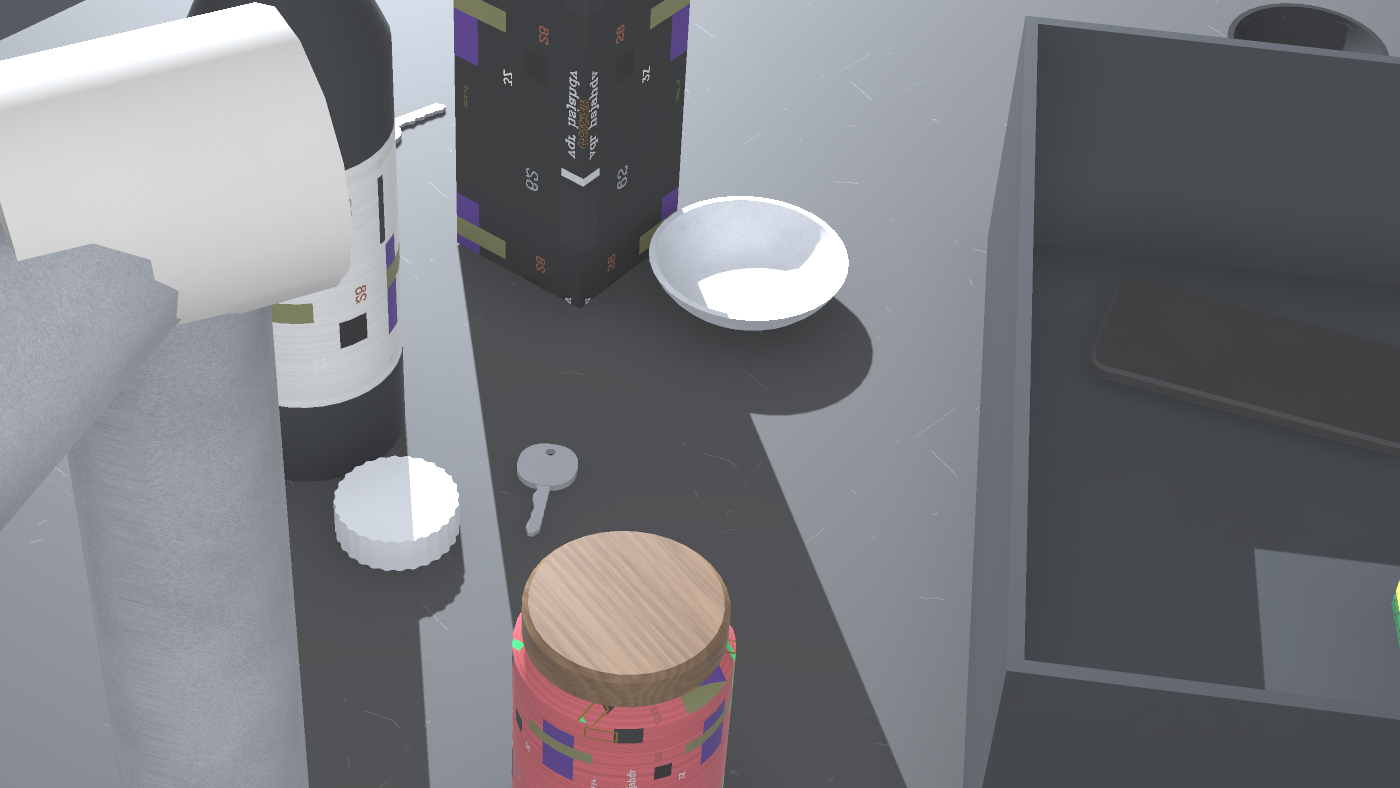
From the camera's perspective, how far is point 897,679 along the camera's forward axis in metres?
0.898

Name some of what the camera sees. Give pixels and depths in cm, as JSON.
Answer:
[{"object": "bowl", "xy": [748, 262], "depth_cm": 107.5}, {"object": "cap", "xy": [396, 513], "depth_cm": 92.7}]

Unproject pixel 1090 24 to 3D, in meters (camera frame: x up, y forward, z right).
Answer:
(0.158, 1.024, 0.167)

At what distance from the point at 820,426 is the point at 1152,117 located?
8.07 inches

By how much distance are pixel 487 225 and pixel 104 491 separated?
1.807ft

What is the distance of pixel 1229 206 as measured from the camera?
42.22 inches

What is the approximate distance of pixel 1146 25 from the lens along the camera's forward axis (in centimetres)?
124.9

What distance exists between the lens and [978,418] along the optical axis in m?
1.010

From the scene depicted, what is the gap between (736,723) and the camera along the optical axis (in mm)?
877

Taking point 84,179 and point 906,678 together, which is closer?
point 84,179

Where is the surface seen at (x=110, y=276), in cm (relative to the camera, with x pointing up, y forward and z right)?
(2.2, 45.7, -11.3)

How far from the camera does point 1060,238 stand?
1095 mm

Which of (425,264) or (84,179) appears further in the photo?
(425,264)

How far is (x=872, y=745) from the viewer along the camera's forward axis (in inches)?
34.36

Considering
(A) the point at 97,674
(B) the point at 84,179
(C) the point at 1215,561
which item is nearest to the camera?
(B) the point at 84,179

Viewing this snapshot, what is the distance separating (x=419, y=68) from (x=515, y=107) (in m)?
0.192

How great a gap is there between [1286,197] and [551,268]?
0.329m

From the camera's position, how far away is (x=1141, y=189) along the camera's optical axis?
3.517ft
